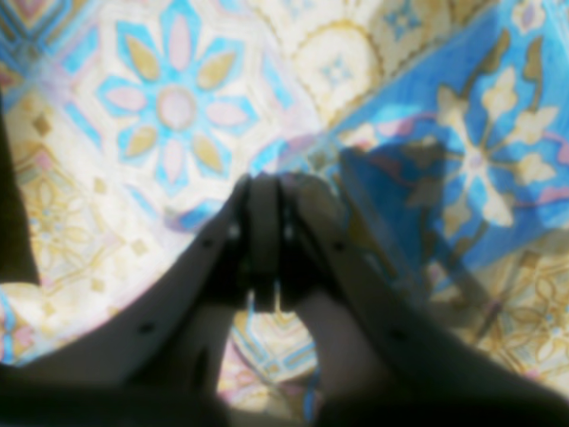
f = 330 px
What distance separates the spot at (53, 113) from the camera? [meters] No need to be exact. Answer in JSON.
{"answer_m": 0.13}

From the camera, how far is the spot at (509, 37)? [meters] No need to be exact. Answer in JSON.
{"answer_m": 0.12}

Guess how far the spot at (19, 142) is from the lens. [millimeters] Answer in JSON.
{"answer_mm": 133}

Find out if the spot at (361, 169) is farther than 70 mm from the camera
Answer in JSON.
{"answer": true}

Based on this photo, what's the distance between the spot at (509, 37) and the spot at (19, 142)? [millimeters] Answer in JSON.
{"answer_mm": 196}

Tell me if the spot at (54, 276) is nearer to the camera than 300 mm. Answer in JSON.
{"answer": true}

